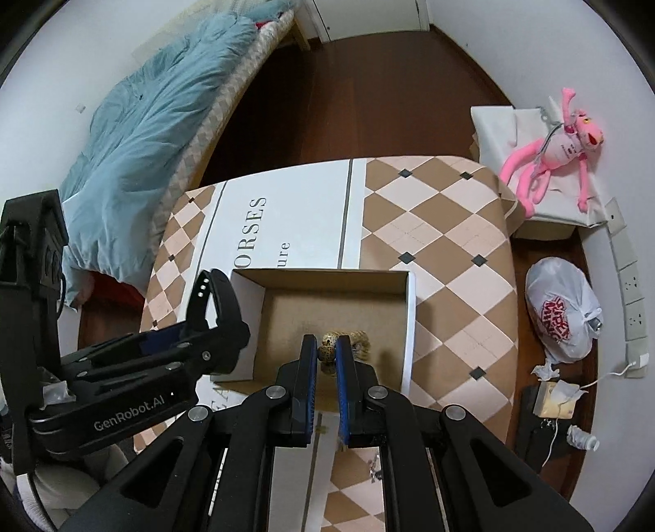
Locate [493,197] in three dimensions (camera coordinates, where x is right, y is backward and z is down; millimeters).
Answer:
(210, -255, -103)

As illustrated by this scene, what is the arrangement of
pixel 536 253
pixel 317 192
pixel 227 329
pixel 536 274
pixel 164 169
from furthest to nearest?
1. pixel 536 253
2. pixel 536 274
3. pixel 164 169
4. pixel 317 192
5. pixel 227 329

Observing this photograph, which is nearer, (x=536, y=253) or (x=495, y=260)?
(x=495, y=260)

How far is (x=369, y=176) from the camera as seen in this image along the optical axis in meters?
0.32

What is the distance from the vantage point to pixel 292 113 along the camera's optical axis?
112.8cm

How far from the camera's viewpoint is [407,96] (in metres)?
0.95

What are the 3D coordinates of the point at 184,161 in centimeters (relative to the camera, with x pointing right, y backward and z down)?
(-35.8, -51.4, -29.7)

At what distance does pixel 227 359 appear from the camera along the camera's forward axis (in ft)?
0.47

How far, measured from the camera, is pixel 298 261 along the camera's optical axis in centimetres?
31.0

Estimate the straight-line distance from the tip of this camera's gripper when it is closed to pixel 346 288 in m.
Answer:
0.14

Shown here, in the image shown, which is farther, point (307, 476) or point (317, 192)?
point (317, 192)

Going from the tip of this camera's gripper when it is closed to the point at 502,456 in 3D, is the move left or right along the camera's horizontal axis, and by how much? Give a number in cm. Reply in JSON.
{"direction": "right", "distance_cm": 4.6}

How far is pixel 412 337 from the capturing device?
0.18m

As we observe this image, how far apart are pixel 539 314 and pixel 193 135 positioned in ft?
3.28

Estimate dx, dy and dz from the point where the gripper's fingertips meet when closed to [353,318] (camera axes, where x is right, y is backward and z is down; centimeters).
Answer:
(2.8, -13.6, 0.5)

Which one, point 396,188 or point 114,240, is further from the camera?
point 114,240

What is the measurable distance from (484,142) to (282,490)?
0.91 meters

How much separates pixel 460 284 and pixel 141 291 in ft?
1.96

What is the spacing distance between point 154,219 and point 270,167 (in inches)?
26.91

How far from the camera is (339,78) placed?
1145 mm

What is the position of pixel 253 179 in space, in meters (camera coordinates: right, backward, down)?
(-0.121, -0.386, -0.166)

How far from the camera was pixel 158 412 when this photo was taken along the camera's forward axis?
0.251 feet

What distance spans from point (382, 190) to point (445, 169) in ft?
0.31

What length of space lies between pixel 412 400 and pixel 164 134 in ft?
2.27

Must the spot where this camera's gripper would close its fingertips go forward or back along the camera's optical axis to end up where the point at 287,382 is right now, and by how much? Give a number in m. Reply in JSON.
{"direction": "back", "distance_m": 0.041}

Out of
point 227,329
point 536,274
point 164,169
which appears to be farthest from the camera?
point 536,274

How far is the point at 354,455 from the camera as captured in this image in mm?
220
